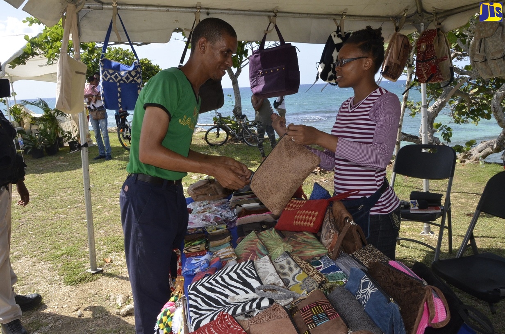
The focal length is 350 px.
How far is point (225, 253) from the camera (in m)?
2.035
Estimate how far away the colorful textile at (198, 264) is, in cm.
195.2
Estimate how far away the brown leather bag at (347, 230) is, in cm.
189.8
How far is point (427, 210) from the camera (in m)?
3.828
